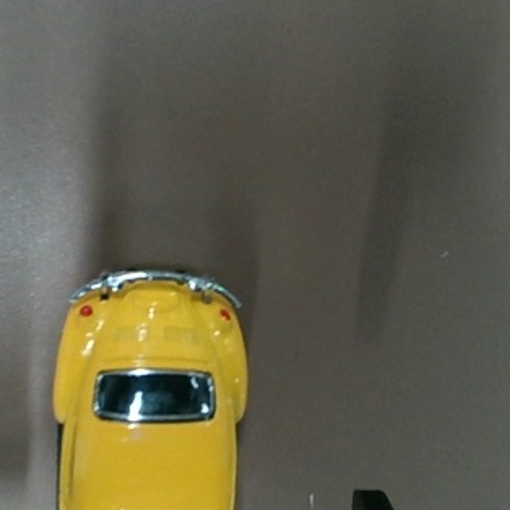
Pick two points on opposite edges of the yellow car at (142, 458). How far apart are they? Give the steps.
Actual size ≈ 3.9 cm
Edge pixels: (60, 456), (235, 461)
Size in pixels = √((235 − 60)² + (461 − 456)²) = 175 px
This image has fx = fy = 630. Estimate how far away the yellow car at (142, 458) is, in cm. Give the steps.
Depth = focal length × actual size ÷ size in pixels = 630 × 3.9 ÷ 175 = 14.0 cm
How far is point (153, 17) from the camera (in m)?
0.150
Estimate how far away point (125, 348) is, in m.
0.136
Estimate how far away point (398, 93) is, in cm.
16.0
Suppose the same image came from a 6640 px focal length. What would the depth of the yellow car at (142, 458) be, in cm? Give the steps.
Depth = focal length × actual size ÷ size in pixels = 6640 × 3.9 ÷ 175 = 148.0 cm
